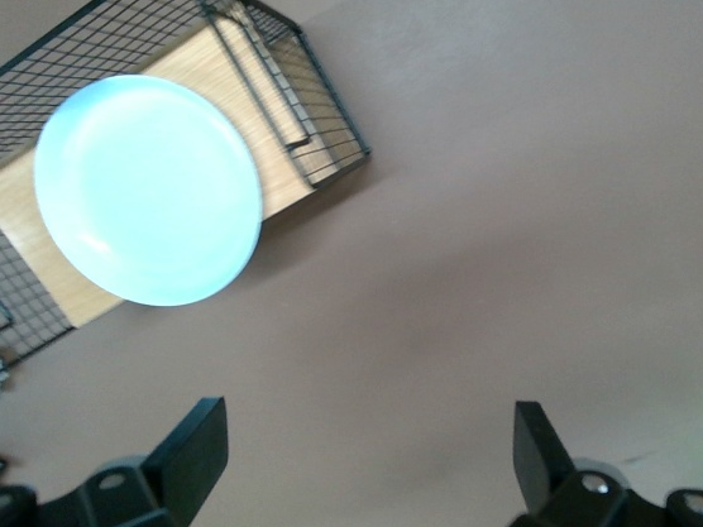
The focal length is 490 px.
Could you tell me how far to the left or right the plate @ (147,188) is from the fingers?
left: 20.2 cm
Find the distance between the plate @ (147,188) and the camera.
40.2 cm
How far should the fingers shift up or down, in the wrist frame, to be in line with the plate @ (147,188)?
up: 7.0 cm
